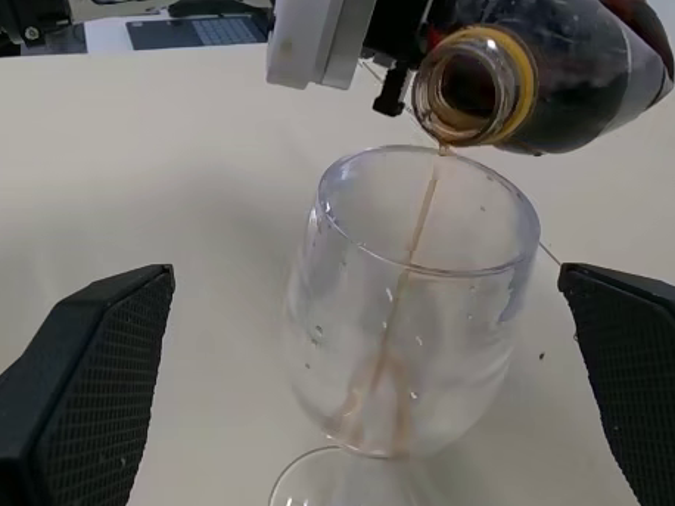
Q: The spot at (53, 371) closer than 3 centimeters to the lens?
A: No
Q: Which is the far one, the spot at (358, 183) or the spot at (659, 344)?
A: The spot at (358, 183)
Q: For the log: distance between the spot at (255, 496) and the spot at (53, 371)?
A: 24.3 centimeters
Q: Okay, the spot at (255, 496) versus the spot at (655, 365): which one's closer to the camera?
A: The spot at (655, 365)
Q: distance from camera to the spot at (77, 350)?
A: 6.7 centimeters
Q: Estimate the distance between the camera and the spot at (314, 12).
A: 17.9 centimeters
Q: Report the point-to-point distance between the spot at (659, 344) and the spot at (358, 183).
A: 11.5 centimeters
